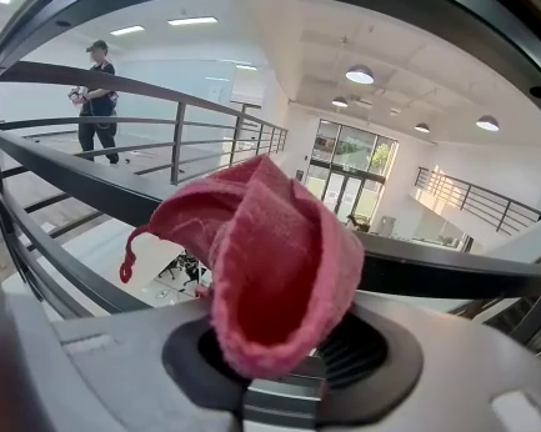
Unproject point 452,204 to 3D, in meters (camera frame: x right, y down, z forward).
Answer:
(5.270, -0.182, 3.962)

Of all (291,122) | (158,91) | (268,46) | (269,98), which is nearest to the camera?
(158,91)

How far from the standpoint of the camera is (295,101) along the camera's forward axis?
19.669ft

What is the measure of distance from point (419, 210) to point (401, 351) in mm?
9109

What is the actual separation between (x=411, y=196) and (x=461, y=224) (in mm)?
2988

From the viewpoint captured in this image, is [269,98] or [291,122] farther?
[291,122]

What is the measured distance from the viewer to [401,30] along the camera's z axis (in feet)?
6.236

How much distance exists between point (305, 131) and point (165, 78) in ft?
16.013

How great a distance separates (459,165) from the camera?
393.8 centimetres

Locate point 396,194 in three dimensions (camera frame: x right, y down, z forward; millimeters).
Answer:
(5160, -798, 6595)

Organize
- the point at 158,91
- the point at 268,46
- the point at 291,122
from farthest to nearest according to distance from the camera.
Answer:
the point at 291,122 → the point at 268,46 → the point at 158,91

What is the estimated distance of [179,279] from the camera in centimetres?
425.8

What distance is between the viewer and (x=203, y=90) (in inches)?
150.71

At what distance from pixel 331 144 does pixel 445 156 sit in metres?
4.267

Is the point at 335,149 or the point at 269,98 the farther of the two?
the point at 335,149

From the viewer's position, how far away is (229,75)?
3.630m

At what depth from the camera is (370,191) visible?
7.065 metres

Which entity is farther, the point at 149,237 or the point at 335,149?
the point at 335,149

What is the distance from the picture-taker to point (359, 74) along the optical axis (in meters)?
2.247

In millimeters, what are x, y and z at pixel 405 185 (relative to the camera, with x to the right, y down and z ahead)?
(5481, -1139, 6374)

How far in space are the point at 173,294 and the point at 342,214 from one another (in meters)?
6.699

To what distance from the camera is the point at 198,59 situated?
3.544 m

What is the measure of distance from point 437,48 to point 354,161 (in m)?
4.987
